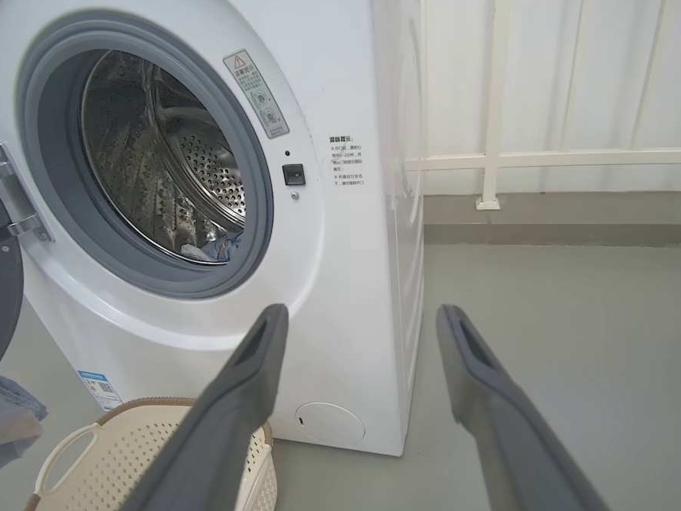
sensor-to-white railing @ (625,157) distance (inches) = 37
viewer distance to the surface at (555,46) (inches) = 35
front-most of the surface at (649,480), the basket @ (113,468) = surface at (649,480)
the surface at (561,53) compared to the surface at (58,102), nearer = surface at (58,102)
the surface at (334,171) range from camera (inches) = 13
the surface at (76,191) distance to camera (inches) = 20
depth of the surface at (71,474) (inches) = 19
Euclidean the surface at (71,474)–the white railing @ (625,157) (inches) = 52
